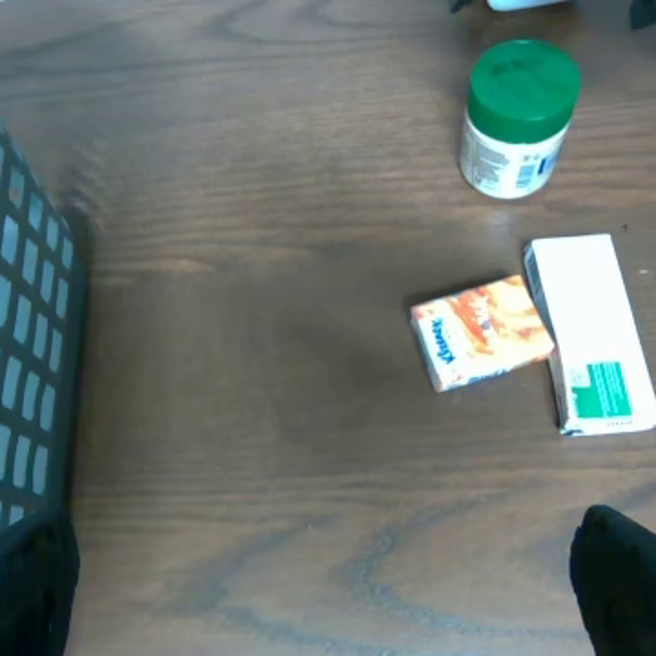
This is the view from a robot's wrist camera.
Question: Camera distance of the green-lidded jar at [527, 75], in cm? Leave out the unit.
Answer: 36.6

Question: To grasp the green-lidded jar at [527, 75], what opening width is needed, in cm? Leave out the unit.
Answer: 6.2

